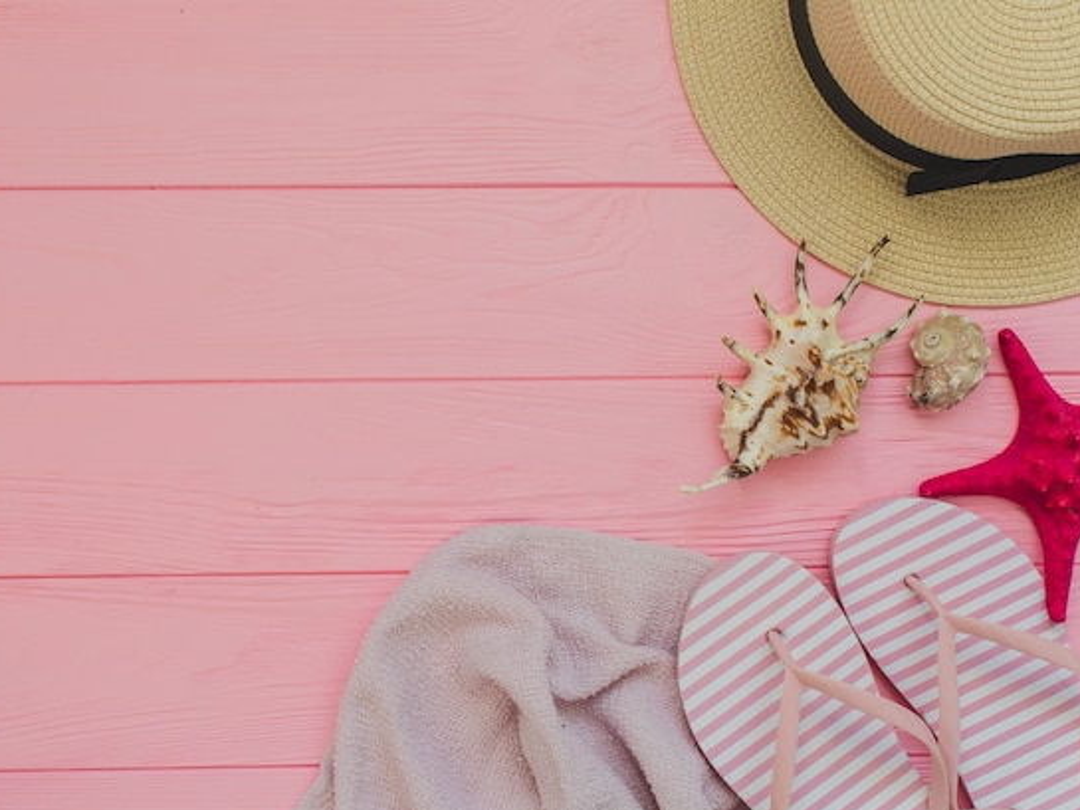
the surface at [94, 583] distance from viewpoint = 783 mm
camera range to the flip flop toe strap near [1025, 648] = 757 mm
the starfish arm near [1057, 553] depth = 779 mm
